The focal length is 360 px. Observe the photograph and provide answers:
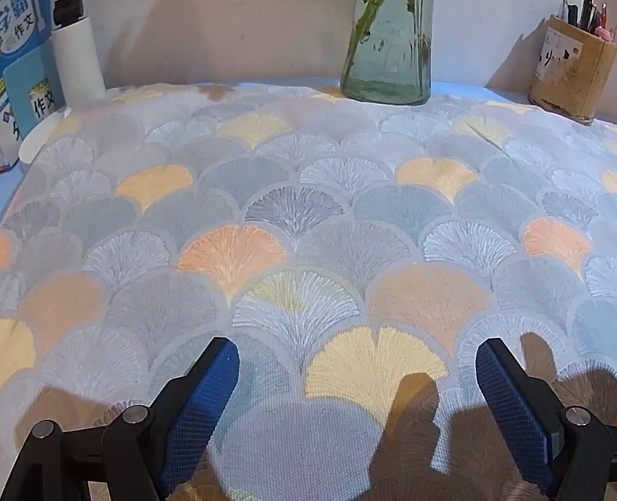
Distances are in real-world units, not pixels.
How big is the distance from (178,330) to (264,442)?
0.063 m

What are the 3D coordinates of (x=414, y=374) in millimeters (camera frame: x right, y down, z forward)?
(42, 51, 136)

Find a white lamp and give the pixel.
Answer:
(73, 50)

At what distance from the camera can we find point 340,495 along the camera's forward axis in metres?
0.104

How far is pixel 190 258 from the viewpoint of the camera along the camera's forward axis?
0.181 m

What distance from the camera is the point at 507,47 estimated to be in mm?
344

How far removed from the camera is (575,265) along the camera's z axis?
0.561 feet

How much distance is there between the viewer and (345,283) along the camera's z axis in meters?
0.169

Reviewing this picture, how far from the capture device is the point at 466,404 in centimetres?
12.5

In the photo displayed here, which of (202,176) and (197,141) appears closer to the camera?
(202,176)

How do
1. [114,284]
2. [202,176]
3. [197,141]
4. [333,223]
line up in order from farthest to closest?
1. [197,141]
2. [202,176]
3. [333,223]
4. [114,284]

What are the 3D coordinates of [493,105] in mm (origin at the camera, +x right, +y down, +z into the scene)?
(191, -154, 317)

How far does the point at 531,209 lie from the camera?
0.672ft

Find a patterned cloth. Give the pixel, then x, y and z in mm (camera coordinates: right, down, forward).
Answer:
(334, 230), at (14, -11, 194)

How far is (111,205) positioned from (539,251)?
0.271 metres

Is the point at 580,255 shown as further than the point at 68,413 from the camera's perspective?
Yes

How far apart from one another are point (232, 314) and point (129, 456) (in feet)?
0.319

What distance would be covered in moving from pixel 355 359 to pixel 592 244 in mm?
180

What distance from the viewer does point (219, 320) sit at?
6.13 inches
